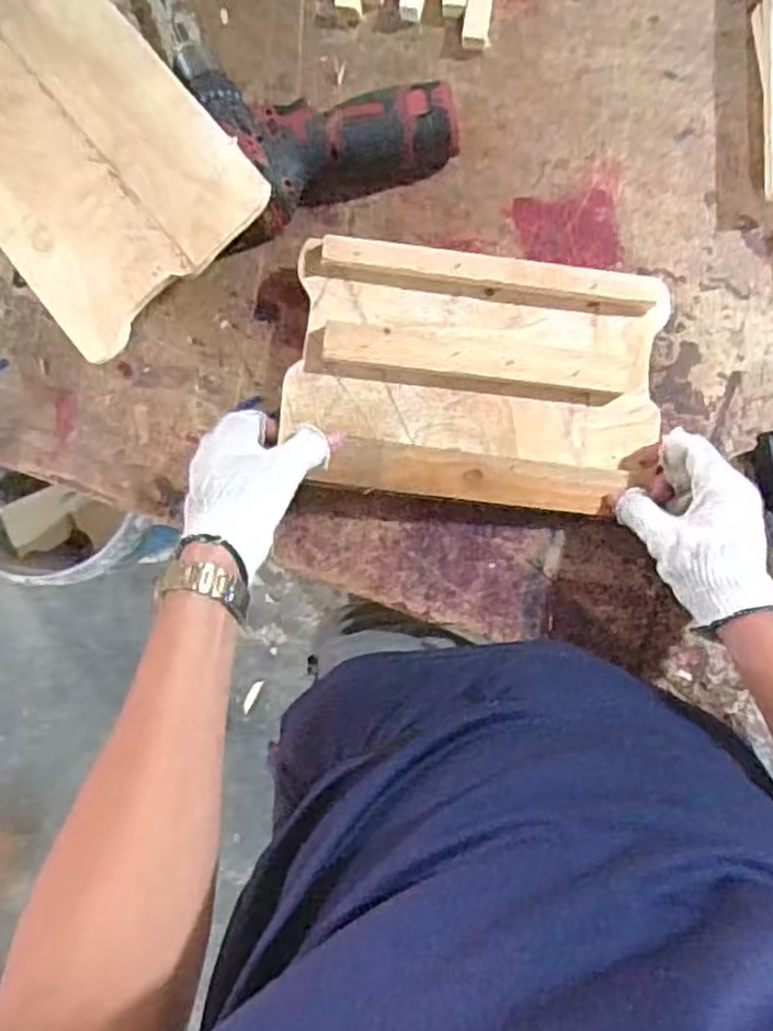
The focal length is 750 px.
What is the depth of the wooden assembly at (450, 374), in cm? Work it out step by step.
Endpoints: (283, 376), (662, 423)
True size ~ 28.8 cm
Apparent size = sqrt((662 - 283)**2 + (423 - 376)**2) = 382 px
Depth = focal length * true size / apparent size = 750 * 28.8 / 382 = 56.5 cm
